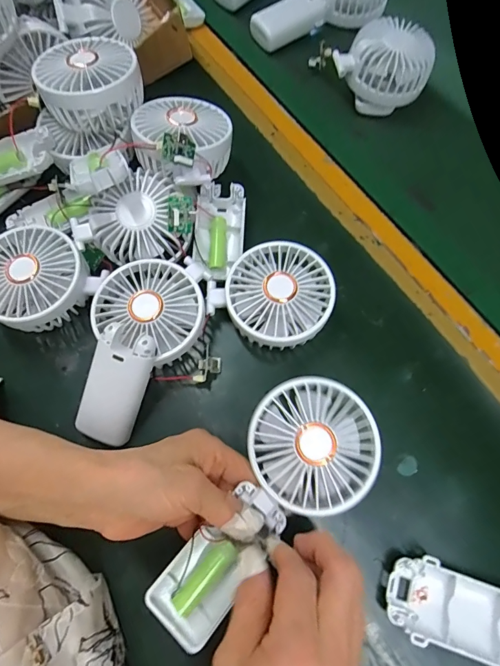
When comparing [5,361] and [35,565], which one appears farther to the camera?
[5,361]

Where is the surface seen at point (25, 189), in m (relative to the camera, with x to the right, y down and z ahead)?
(-0.217, -0.139, 0.373)

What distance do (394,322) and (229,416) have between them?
0.548 feet

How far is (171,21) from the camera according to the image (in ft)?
1.308

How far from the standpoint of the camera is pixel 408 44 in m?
0.391

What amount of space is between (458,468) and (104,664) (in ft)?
0.902

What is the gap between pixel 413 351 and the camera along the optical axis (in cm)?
33.4

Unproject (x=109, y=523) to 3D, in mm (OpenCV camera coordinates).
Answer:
(-85, 115, 233)

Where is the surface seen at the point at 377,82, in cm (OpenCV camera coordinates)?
(13.3, -26.1, 40.2)

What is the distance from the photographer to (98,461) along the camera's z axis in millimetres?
232

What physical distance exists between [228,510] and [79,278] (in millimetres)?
216

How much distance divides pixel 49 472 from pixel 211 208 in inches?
10.24

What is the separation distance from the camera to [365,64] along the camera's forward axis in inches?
15.69

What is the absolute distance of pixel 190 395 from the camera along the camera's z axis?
32.5 cm

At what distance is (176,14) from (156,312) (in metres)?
0.330

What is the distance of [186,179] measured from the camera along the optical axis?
321 mm

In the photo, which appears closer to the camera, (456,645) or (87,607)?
(87,607)

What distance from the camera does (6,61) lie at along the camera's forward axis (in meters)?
0.346

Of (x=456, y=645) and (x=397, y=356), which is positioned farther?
(x=397, y=356)

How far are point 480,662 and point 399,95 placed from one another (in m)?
0.495

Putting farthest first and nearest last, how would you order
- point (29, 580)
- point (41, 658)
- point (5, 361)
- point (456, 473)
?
point (5, 361)
point (456, 473)
point (29, 580)
point (41, 658)

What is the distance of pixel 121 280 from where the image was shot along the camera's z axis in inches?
12.59

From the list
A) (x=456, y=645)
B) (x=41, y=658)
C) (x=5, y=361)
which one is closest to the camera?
(x=41, y=658)
